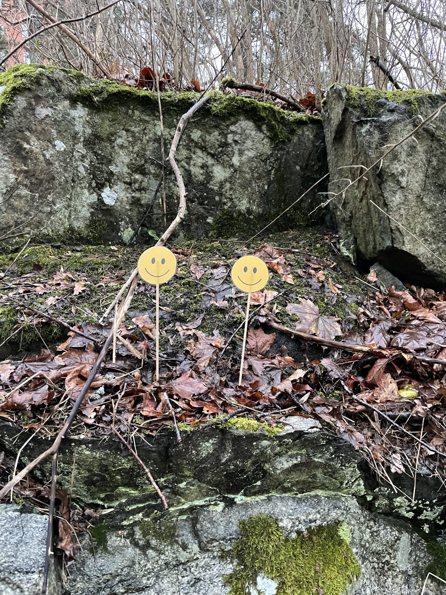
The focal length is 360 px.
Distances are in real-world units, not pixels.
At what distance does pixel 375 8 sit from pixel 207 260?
3166mm

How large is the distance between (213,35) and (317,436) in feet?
13.4

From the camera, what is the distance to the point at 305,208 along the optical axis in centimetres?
388

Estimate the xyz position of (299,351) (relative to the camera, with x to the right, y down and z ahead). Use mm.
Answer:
(504, 359, 2355)

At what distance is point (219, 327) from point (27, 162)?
2.36 metres

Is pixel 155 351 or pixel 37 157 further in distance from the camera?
pixel 37 157

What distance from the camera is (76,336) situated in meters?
2.22

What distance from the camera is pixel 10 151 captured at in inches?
123

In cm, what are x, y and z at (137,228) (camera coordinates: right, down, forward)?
(-86, -70, 361)

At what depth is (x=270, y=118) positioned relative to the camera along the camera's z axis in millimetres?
3639

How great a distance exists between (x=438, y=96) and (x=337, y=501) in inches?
138

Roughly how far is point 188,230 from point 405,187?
2069 millimetres

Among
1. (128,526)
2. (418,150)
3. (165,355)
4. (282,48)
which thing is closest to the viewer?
(128,526)

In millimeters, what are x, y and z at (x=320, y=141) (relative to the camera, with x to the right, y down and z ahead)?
(1043, -1660, 3799)

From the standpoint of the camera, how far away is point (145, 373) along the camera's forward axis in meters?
2.01

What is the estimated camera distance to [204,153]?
361 cm

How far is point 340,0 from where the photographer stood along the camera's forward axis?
381 cm

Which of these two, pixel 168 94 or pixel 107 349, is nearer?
pixel 107 349

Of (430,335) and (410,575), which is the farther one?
(430,335)

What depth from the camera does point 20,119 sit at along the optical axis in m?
3.12

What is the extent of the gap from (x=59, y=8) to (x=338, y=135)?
3110 mm

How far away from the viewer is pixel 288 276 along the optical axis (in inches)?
115

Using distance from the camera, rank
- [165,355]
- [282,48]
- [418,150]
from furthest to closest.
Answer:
[282,48] → [418,150] → [165,355]
